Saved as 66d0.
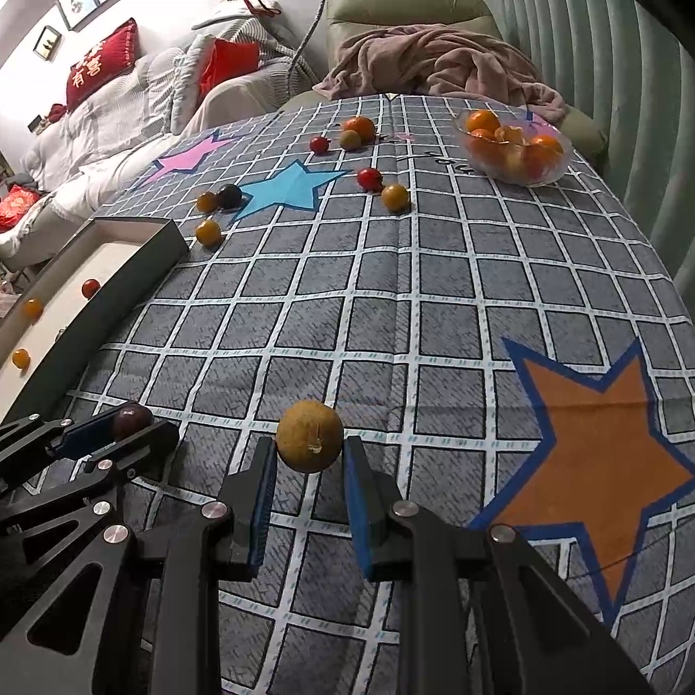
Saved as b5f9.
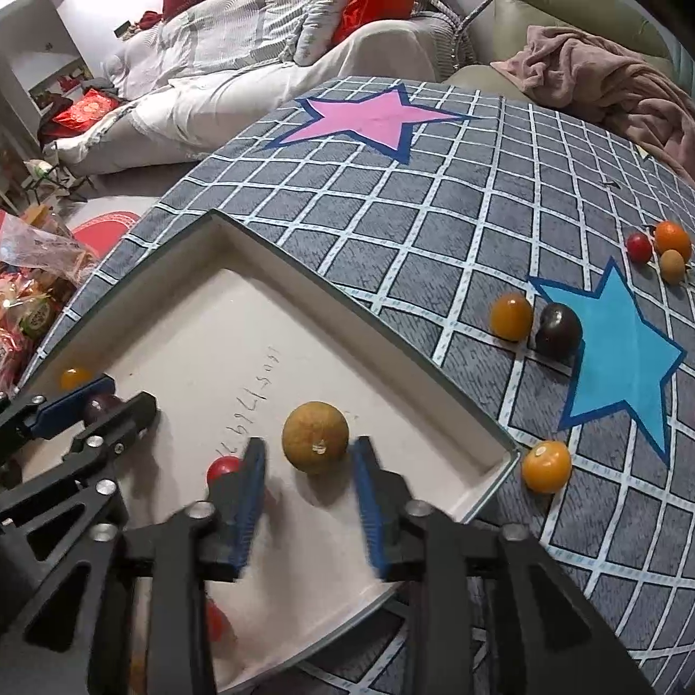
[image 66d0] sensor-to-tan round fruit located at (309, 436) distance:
109 mm
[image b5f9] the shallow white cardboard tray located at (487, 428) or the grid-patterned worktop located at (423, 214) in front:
the shallow white cardboard tray
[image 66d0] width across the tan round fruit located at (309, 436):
25 mm
